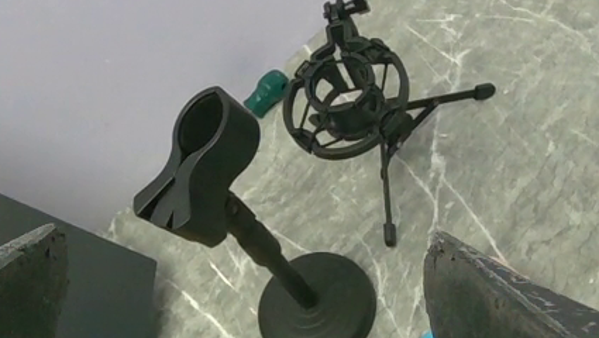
<question>Tell me the distance from the viewpoint to the spot at pixel <512, 290>. Tell me briefly.</question>
<answer>10.7 cm, roughly.</answer>
<question>Under 30 cm from the camera, the spot at pixel <161, 293>? Yes or no?</question>
<answer>no</answer>
<question>What's the distance from my viewpoint to the spot at pixel <443, 57>? Tell me briefly.</question>
<answer>Estimated at 68.5 cm.</answer>
<question>Which one is more distant from the lens: the spot at pixel <382, 304> or the spot at pixel <491, 40>? Tell me briefly.</question>
<answer>the spot at pixel <491, 40></answer>
<question>Say the depth of the spot at pixel <27, 13>. Answer in a sentence.</question>
<answer>It's 58.2 cm away.</answer>
<question>What's the distance to the spot at pixel <532, 214> from the camera position? Tell me briefly.</question>
<answer>Looks like 53.4 cm.</answer>
<question>What distance separates the spot at pixel <491, 40> from the spot at pixel <27, 13>? Tell me briefly.</question>
<answer>Around 48.4 cm.</answer>
